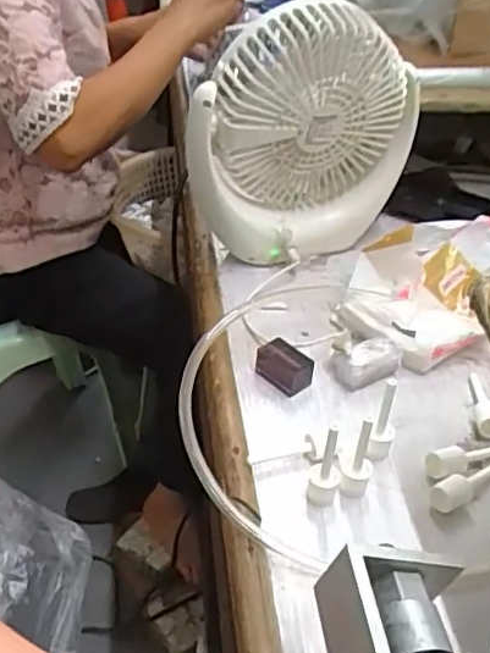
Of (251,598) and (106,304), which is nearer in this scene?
(251,598)

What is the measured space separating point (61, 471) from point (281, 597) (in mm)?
1192

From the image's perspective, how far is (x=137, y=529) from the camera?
1.135 metres

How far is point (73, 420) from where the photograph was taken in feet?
4.922

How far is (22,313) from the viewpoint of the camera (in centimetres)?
97.0

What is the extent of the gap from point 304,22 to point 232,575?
1.324ft

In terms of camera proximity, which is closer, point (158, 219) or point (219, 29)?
point (219, 29)

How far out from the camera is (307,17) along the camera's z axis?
52.9cm

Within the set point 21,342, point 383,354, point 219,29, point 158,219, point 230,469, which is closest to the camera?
point 230,469

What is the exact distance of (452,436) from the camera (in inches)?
18.96

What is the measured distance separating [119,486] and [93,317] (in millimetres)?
386

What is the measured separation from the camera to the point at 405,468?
45.4 centimetres

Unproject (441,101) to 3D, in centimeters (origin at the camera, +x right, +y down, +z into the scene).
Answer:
(18.4, -21.1, 65.6)

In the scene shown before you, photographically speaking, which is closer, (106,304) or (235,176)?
(235,176)

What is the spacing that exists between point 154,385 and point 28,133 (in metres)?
0.418

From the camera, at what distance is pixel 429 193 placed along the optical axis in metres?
0.737

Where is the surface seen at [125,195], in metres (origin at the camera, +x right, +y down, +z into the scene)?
(-0.200, -0.217, 1.141)

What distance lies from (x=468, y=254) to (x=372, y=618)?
0.363 metres

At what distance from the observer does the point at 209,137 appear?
56.4 cm

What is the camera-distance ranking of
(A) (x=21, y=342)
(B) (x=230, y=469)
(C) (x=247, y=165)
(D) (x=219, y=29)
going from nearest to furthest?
(B) (x=230, y=469)
(C) (x=247, y=165)
(D) (x=219, y=29)
(A) (x=21, y=342)

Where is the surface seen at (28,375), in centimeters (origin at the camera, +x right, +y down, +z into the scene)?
(-48.6, 11.0, 151.7)

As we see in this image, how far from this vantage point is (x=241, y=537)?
1.297 feet

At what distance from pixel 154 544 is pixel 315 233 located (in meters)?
0.690
